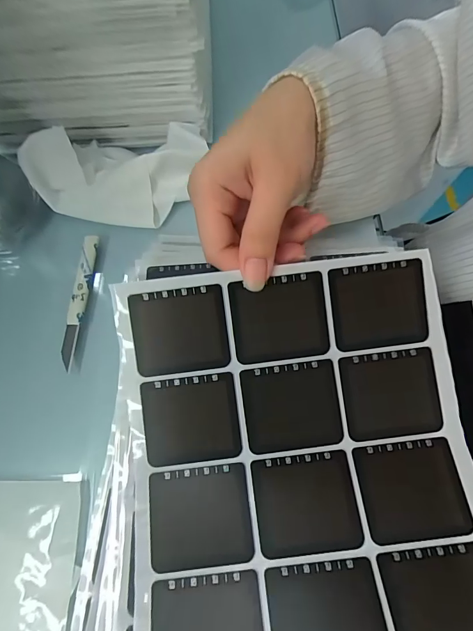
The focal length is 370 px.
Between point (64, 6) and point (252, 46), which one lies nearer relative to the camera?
point (64, 6)

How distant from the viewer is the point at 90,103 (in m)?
0.300

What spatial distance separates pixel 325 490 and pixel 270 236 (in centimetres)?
14.5

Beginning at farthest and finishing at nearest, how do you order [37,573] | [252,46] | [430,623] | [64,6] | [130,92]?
[252,46], [130,92], [64,6], [37,573], [430,623]

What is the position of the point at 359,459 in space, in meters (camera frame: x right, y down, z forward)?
(0.071, 0.083, 0.217)

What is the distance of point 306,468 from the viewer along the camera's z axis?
0.216 metres

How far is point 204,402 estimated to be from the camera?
0.725ft

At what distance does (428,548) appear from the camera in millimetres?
198

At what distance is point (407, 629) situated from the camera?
182 millimetres

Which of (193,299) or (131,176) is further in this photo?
(131,176)

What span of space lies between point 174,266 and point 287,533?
0.605ft

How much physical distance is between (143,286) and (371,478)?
171mm

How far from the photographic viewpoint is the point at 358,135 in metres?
0.238

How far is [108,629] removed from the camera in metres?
0.194

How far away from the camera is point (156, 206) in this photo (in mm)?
307

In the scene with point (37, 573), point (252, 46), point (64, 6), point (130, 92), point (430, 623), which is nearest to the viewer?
point (430, 623)

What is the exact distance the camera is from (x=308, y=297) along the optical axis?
221mm

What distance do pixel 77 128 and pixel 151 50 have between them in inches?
3.88

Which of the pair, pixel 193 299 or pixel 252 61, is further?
pixel 252 61

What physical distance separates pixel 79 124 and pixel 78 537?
1.023 feet

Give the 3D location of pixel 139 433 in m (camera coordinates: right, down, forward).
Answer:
(-0.058, 0.070, 0.223)

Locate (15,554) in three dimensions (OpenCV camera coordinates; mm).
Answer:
(-128, 138, 216)

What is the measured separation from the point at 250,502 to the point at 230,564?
32 mm
